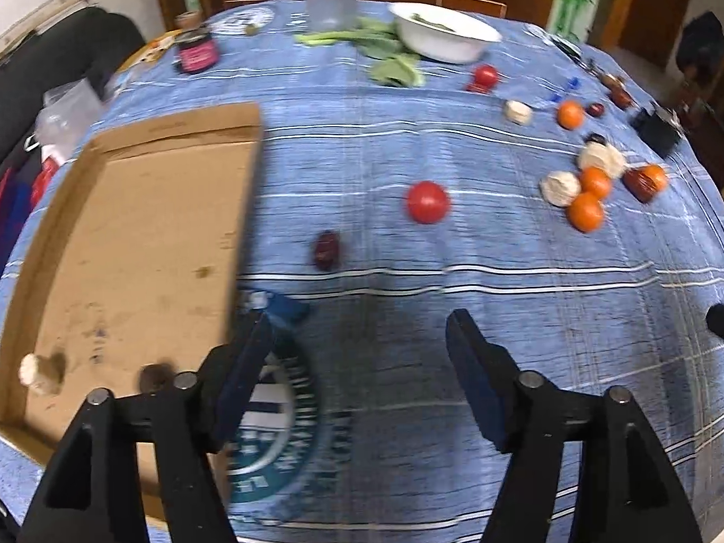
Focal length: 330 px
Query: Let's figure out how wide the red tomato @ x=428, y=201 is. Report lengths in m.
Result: approximately 0.033 m
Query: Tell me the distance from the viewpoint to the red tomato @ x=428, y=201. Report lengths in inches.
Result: approximately 8.5 in
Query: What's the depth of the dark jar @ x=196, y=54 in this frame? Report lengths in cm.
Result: approximately 36.1 cm
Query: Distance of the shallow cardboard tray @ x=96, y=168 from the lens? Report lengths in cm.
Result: approximately 25.9 cm
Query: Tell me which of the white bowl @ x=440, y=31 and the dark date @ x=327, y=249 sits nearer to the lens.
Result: the dark date
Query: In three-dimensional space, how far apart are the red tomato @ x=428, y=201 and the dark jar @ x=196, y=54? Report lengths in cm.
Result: approximately 37.6 cm
